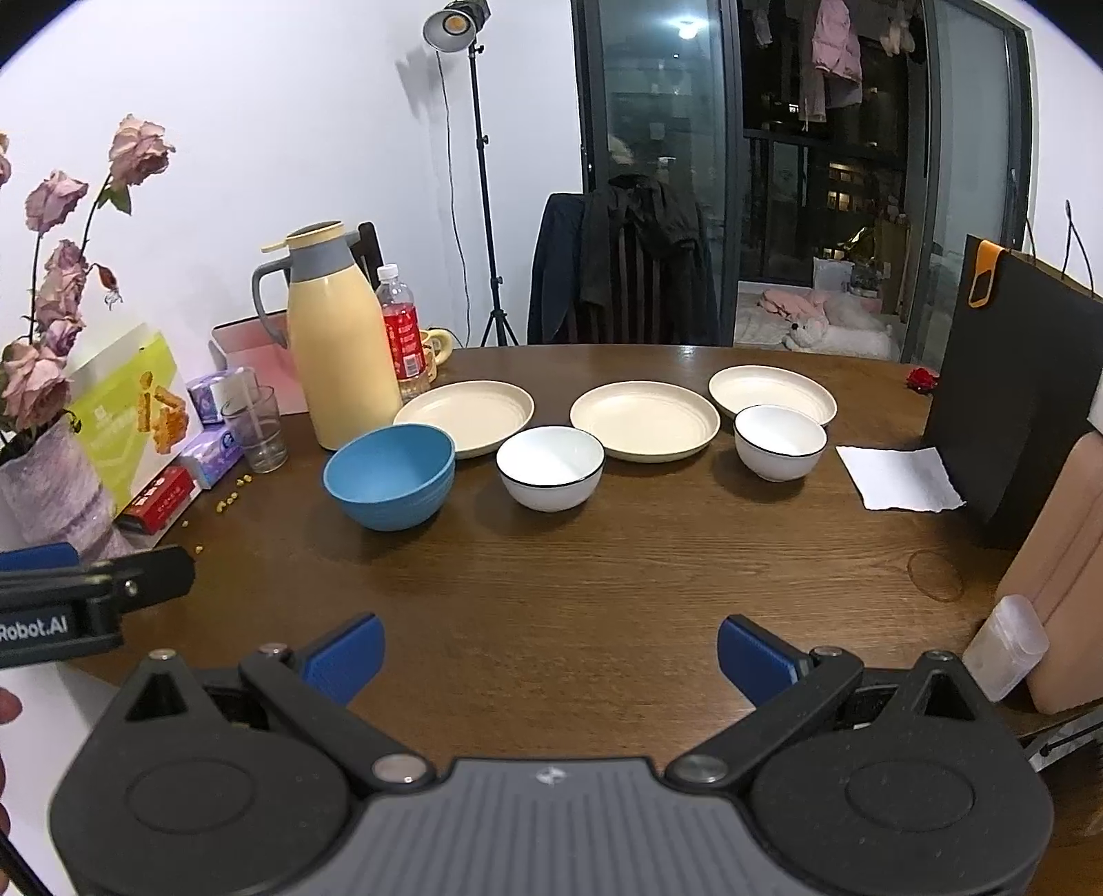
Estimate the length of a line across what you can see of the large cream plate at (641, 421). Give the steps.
Real size ≈ 19.7 cm
Edges: (571, 422), (720, 422)
Size in pixels = 720 - 571 = 149 px
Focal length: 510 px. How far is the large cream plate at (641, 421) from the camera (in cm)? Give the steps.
Distance = focal length · real size / size in pixels = 510 · 19.7 / 149 = 67.4 cm
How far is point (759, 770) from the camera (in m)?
0.057
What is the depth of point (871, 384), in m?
0.776
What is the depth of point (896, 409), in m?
0.705
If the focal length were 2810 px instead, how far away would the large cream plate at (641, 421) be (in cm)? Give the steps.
Distance = focal length · real size / size in pixels = 2810 · 19.7 / 149 = 371.5 cm
